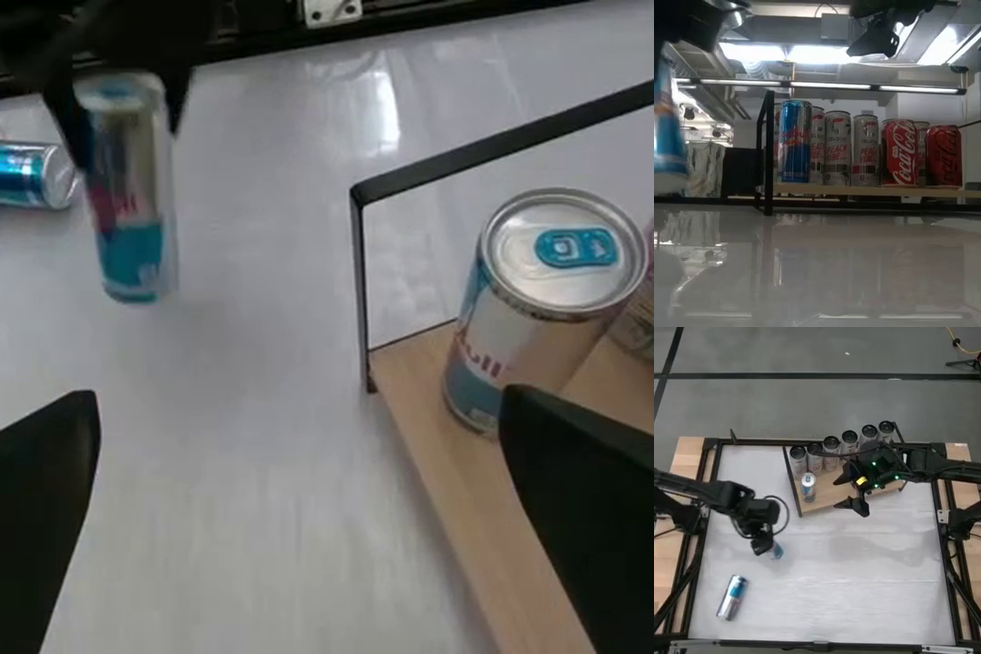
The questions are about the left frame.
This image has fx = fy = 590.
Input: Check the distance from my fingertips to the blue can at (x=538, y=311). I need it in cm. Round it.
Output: The gap between the jaw tips and the blue can at (x=538, y=311) is about 12 centimetres.
